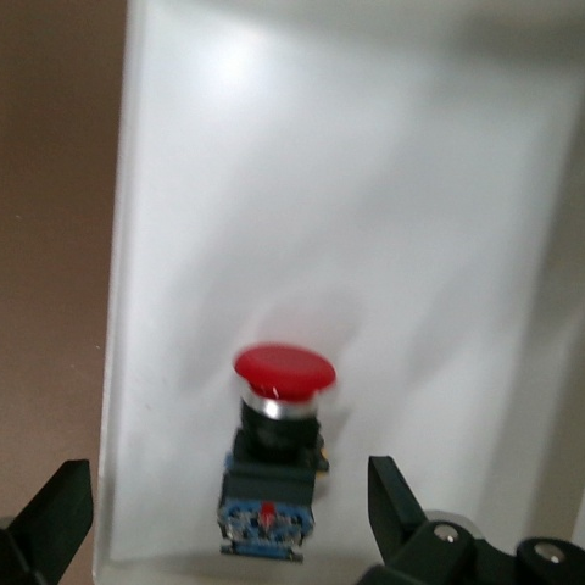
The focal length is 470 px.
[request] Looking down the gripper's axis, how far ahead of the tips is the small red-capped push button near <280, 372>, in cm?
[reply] About 10.5 cm, forward only.
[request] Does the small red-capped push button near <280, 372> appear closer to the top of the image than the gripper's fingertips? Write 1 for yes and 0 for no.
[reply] 1.
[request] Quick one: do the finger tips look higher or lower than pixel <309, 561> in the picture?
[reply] In the picture, the finger tips appear higher than pixel <309, 561>.
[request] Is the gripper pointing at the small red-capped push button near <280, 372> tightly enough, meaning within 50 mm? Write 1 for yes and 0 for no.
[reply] 1
